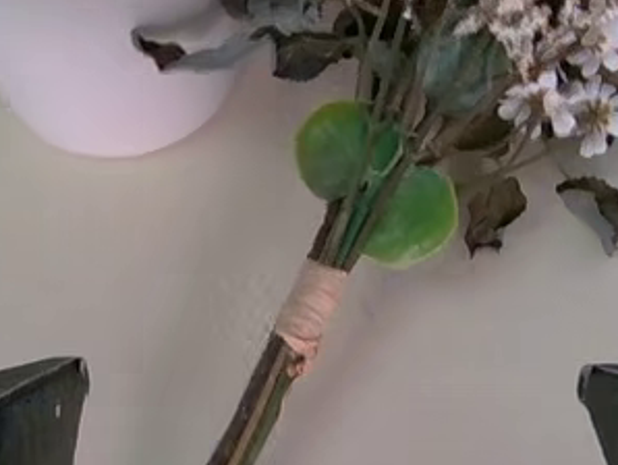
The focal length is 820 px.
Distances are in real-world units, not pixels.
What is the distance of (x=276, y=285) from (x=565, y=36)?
9.5 centimetres

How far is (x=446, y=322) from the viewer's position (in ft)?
0.719

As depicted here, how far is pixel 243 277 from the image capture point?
0.226m

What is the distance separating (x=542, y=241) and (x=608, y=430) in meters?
0.137

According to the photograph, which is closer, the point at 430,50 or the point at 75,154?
the point at 430,50

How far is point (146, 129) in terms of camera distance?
0.234 meters

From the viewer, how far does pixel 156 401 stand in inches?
8.22

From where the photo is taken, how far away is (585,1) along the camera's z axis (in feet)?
0.667

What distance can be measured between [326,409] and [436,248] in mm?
50

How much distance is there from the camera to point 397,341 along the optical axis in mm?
217

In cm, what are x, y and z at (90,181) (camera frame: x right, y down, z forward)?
(-6.5, -1.5, 24.0)

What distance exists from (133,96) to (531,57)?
0.102 meters

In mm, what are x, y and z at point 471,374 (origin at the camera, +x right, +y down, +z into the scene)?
(42, 37, 213)

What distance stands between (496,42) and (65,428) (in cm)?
14.4

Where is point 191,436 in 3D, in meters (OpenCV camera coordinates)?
(-0.030, 0.052, 0.204)

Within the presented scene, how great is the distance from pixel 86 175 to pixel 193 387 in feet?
0.243

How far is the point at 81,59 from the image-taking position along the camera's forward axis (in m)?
0.203

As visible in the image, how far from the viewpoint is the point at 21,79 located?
8.46 inches

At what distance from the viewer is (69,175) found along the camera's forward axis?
0.790 feet
